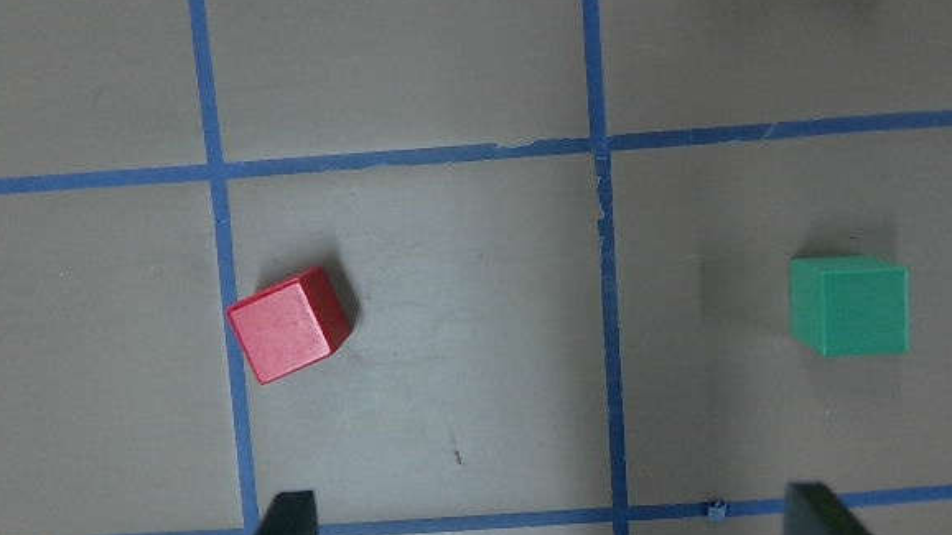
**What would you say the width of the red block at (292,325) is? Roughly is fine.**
The red block at (292,325) has a width of 6 centimetres.

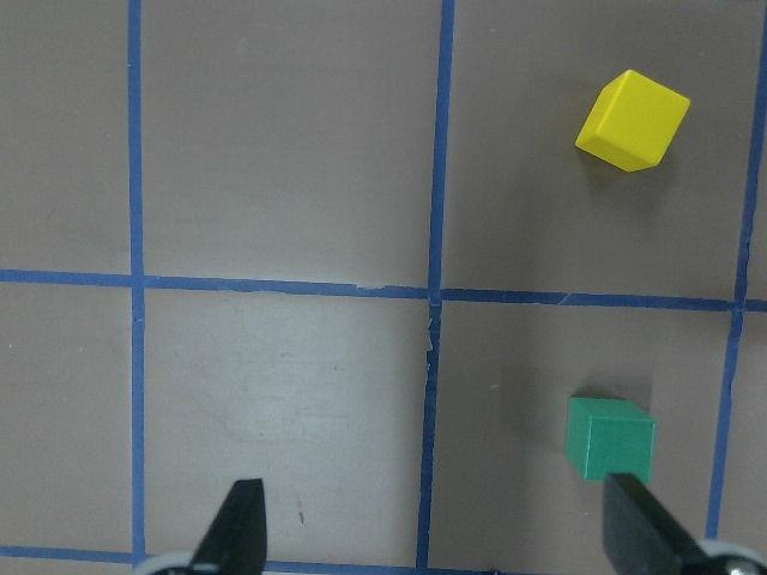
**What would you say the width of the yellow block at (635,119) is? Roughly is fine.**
The yellow block at (635,119) has a width of 6 centimetres.

